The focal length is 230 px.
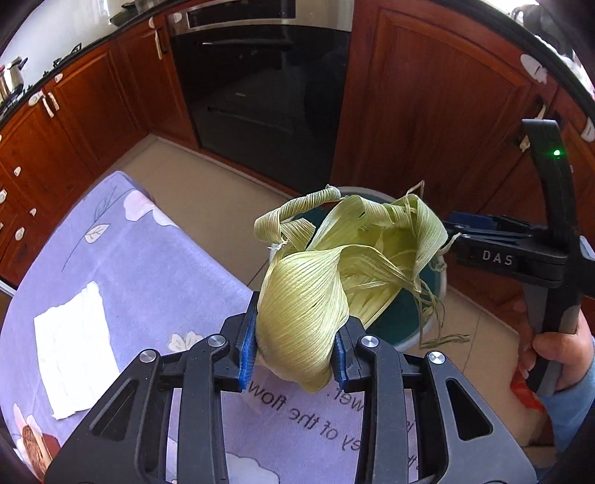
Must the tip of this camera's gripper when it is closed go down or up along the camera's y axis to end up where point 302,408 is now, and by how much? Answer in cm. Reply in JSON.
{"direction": "down", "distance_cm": 9.3}

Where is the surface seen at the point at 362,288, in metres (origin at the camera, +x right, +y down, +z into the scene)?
(0.042, 0.028, 0.129)

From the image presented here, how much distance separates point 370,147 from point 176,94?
0.735 m

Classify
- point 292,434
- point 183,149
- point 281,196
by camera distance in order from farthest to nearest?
point 183,149, point 281,196, point 292,434

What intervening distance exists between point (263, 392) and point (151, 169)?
3.860ft

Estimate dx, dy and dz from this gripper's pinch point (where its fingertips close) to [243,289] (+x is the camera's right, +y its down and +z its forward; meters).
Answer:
(-0.042, 0.007, 0.062)

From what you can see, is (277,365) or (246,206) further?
(246,206)

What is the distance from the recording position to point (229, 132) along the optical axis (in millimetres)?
696

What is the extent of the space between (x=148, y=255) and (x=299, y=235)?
17.0 cm

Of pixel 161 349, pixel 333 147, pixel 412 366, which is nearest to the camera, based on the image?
pixel 412 366

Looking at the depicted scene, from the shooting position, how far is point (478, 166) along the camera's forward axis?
1.010 ft

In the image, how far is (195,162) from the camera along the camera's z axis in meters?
0.969

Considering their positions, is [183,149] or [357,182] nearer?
[357,182]

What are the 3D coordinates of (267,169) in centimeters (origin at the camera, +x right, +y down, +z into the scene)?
(-8.2, -24.5, 74.7)

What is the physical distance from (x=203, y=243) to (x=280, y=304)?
74.5 cm

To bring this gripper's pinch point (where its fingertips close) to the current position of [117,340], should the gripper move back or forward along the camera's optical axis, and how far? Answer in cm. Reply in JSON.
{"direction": "forward", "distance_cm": 3.0}

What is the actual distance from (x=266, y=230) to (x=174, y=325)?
123mm

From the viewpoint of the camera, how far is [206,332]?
0.564ft

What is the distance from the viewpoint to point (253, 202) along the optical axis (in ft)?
2.777

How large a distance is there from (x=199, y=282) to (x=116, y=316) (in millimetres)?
102

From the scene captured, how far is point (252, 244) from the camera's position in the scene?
0.767 metres

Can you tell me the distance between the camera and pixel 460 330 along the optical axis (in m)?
0.586

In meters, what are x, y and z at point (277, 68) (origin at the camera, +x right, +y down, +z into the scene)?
(-0.030, -0.387, 0.405)

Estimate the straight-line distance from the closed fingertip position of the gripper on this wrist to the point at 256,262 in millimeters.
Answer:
617

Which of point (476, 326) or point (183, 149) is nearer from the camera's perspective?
point (476, 326)

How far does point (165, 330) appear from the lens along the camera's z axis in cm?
17.0

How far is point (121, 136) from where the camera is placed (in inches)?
34.65
